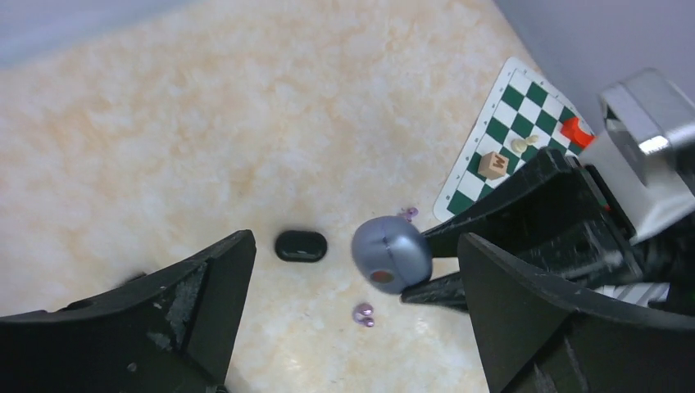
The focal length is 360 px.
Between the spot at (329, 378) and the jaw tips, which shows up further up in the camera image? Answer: the jaw tips
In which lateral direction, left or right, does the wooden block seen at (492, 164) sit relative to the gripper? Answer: right
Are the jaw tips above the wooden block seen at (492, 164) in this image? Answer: no
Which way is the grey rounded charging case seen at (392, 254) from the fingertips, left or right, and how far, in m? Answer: 0.023 metres to the right
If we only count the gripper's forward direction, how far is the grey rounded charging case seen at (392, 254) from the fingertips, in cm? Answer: 2.9 centimetres
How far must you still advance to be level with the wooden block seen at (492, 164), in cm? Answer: 29.4 centimetres
